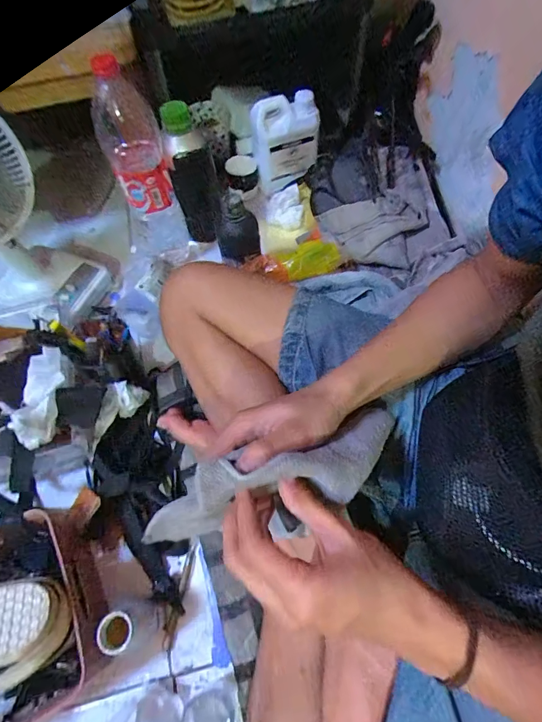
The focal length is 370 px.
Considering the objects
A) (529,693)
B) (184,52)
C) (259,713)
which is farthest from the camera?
(184,52)

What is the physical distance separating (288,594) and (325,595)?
0.068ft

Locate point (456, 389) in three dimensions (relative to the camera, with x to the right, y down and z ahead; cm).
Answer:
(19.6, 3.0, 39.3)

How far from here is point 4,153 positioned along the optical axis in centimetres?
50.8

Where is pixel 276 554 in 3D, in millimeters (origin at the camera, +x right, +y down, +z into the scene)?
(3, 118, 228)

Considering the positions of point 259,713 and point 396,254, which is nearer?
point 259,713

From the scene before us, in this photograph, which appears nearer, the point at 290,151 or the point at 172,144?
the point at 172,144

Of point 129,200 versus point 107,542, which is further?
point 129,200

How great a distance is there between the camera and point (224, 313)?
45.4 centimetres

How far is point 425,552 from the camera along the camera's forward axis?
0.353m

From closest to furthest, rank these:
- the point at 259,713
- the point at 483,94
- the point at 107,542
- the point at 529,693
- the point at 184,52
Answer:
1. the point at 529,693
2. the point at 259,713
3. the point at 107,542
4. the point at 184,52
5. the point at 483,94

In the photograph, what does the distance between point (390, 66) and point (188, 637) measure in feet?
3.508

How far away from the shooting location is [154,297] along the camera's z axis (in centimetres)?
57.8

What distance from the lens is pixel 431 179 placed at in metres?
0.755

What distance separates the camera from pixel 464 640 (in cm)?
22.2

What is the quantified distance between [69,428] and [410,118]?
3.076ft

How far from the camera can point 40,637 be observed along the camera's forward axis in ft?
1.138

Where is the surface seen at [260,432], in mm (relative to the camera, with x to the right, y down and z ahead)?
(-8, 57, 294)

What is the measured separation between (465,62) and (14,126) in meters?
0.736

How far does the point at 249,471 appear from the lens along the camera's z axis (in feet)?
0.807

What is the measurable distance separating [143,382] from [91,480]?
0.154 metres

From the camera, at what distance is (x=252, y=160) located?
28.72 inches

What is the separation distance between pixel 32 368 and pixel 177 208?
1.145ft
